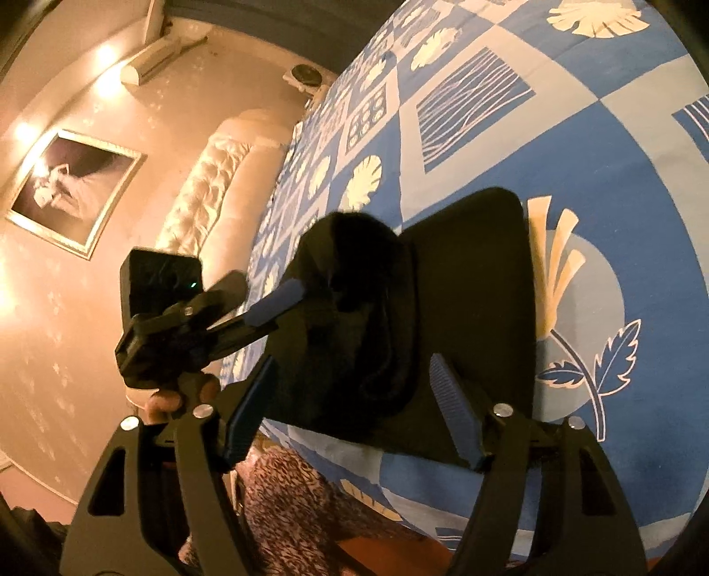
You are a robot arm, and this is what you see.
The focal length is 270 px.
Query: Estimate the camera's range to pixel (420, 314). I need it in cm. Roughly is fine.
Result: 18 centimetres
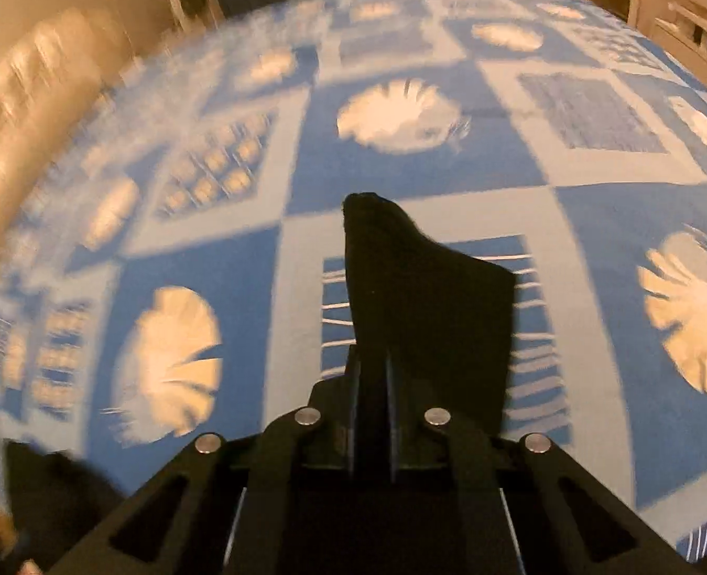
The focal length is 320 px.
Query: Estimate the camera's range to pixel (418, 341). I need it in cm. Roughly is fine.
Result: 18 centimetres
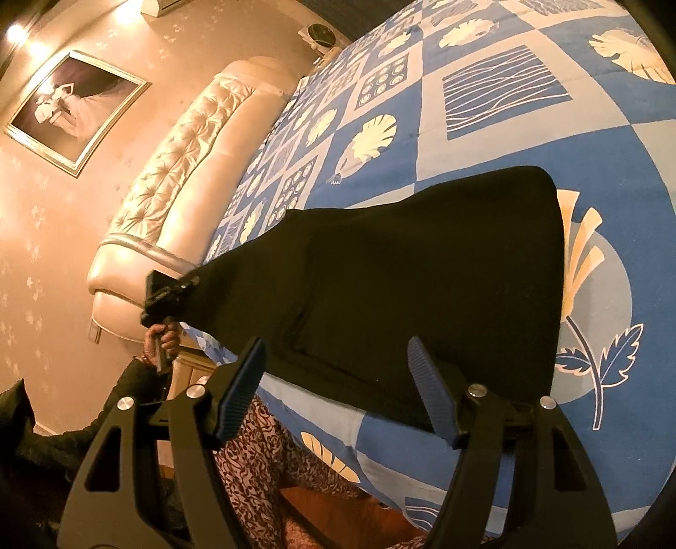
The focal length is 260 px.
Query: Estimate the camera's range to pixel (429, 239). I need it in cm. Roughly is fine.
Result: 17 centimetres
